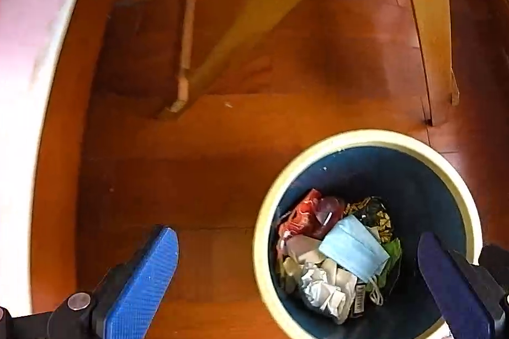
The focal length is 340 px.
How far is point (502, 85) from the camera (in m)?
0.698
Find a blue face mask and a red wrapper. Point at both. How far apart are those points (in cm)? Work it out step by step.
Blue face mask: pixel (351, 250), depth ≈ 44.8 cm
Red wrapper: pixel (305, 211), depth ≈ 46.3 cm
Offset across the image ≈ 8.3 cm
Depth offset = 46.3 − 44.8 = 1.5 cm
Total distance = √(offset across the image² + depth offset²) = √(8.3² + 1.5²) = 8.4 cm
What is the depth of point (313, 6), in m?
0.687
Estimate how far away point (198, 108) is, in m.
0.593
